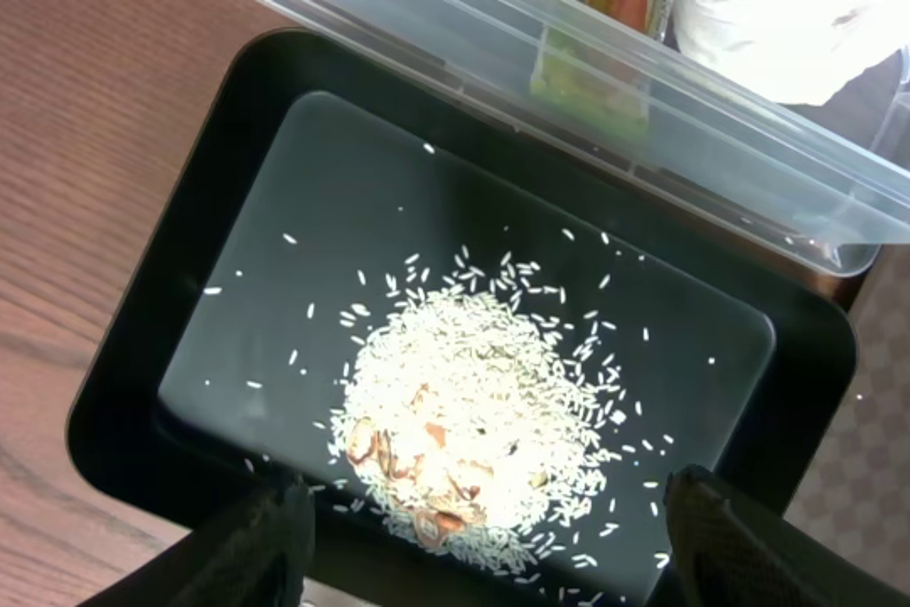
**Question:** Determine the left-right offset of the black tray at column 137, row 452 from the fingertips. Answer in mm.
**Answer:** Left by 143 millimeters

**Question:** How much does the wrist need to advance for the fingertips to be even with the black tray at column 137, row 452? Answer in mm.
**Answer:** 103 millimeters

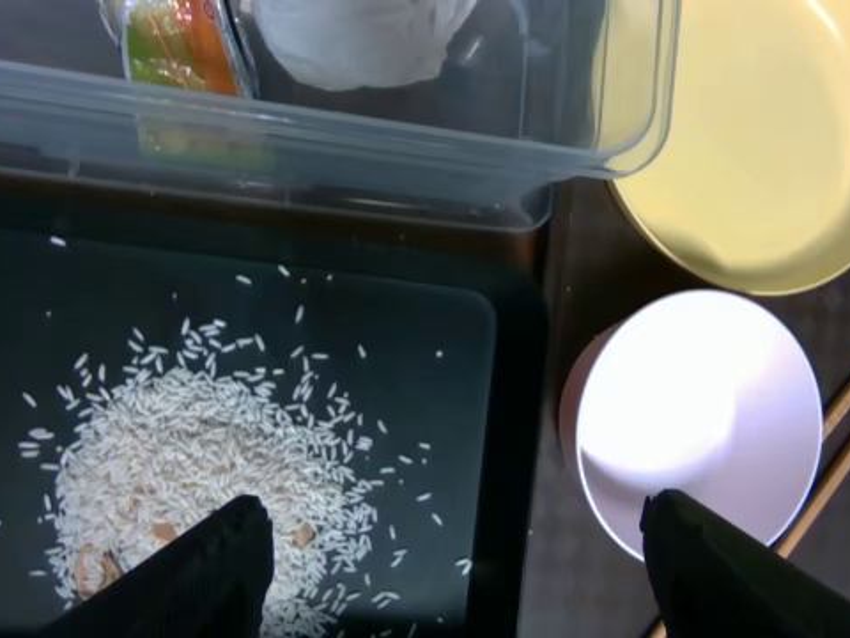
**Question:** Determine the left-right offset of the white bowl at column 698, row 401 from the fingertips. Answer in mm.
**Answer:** Right by 124 millimeters

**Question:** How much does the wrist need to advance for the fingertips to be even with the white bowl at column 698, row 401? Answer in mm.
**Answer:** 170 millimeters

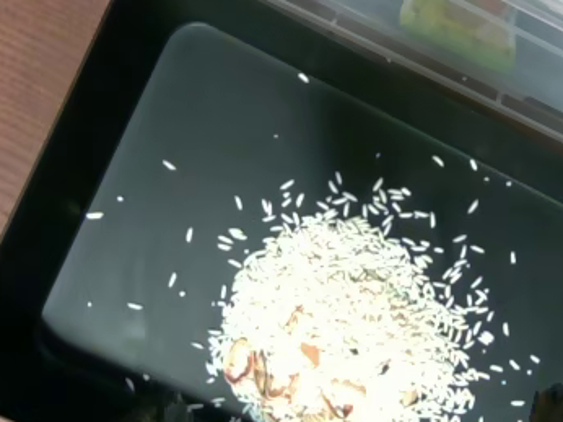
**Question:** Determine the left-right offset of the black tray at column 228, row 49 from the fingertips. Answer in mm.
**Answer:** Left by 57 millimeters

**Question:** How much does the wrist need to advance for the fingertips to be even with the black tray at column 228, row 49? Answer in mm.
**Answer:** 175 millimeters

